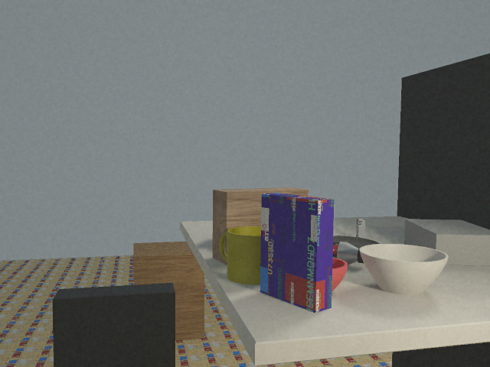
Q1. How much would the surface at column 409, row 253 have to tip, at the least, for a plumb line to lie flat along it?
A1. 23°.

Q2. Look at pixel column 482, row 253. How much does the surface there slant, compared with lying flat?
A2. 90°.

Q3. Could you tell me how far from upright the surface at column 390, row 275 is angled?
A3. 30°.

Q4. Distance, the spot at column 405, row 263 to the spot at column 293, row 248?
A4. 17.9 centimeters.

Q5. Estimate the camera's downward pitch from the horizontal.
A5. 4°.

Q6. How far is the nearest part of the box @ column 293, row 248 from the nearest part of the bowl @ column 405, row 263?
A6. 10.1 centimeters.

